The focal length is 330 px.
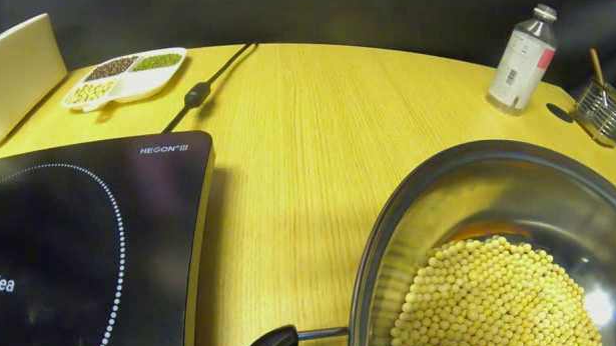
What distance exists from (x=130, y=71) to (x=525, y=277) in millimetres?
497

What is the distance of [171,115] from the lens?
304mm

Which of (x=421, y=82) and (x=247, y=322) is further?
(x=421, y=82)

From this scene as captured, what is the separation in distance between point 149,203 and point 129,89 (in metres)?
0.252

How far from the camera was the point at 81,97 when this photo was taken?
324mm

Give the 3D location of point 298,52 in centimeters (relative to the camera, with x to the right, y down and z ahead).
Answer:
(-1.4, -20.1, 43.6)

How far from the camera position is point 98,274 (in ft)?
0.403

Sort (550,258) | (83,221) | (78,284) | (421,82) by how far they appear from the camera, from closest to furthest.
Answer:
1. (78,284)
2. (83,221)
3. (550,258)
4. (421,82)

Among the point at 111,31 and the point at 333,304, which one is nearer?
the point at 333,304

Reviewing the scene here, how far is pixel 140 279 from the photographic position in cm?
12.5

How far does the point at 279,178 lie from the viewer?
24.4 centimetres

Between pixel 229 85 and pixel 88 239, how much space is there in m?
0.266

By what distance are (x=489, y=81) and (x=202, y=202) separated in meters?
0.470

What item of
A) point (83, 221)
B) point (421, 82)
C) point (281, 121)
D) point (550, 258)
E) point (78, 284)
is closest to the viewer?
point (78, 284)

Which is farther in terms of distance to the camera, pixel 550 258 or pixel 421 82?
pixel 421 82

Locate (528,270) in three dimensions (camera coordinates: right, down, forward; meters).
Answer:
(0.152, 0.068, 0.172)

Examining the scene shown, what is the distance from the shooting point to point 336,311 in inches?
6.53

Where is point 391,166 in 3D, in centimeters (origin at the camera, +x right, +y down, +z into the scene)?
(6.9, -0.8, 26.1)

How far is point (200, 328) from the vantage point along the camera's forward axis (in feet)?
0.500

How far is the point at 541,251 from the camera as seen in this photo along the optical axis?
0.179m

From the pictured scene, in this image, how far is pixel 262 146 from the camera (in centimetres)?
27.2

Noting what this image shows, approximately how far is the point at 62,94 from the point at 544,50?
65.3 centimetres

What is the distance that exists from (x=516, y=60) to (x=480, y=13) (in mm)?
174
